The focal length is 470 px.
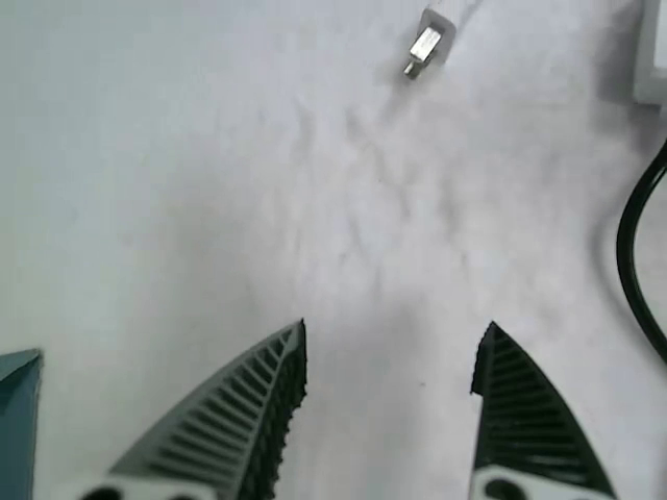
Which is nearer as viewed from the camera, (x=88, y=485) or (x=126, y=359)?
(x=88, y=485)

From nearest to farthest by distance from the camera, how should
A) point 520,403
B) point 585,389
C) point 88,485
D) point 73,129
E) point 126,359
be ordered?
point 88,485 → point 520,403 → point 585,389 → point 126,359 → point 73,129

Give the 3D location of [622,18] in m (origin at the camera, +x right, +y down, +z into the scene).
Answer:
(0.093, -0.070, 0.147)

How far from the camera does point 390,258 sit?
0.501 feet

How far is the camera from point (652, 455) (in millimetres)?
124

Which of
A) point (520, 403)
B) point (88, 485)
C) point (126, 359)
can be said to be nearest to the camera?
point (88, 485)

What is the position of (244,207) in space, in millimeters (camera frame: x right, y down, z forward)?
(-28, -13, 171)

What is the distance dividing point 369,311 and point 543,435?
62 millimetres

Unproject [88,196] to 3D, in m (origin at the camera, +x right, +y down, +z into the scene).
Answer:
(-0.095, -0.019, 0.193)

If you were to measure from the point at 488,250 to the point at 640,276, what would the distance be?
4.1 centimetres

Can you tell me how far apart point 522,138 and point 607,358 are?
0.226 ft

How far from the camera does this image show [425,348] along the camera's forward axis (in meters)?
0.144

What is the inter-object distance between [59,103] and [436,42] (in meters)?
0.161

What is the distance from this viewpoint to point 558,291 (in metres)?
0.137

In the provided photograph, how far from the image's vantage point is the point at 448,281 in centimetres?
14.6

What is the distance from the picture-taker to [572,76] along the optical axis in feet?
0.484

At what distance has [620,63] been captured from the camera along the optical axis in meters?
0.144

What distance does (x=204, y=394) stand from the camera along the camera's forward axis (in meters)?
0.098

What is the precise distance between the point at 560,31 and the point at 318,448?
152 millimetres

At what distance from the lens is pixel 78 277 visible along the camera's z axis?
0.612ft

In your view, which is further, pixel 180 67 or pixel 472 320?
pixel 180 67

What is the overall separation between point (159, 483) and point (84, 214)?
0.473 feet

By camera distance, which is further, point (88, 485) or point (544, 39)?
point (544, 39)
